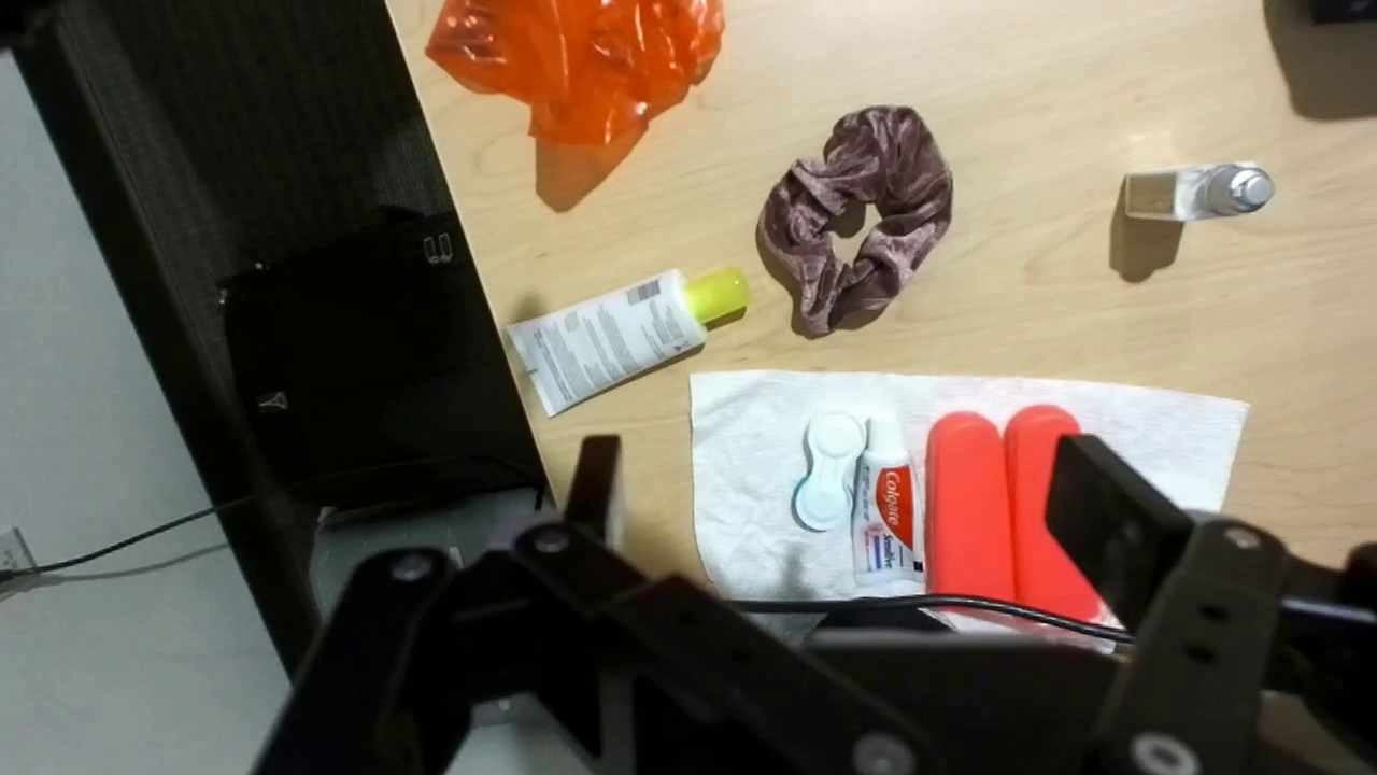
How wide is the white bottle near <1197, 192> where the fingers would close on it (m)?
0.023 m

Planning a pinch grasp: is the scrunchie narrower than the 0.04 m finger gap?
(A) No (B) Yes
A

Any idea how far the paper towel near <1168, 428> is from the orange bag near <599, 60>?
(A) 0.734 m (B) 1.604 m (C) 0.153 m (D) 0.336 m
D

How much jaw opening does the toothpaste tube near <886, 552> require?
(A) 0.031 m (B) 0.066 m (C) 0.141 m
A

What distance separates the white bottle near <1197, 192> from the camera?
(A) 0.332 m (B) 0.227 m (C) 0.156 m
A

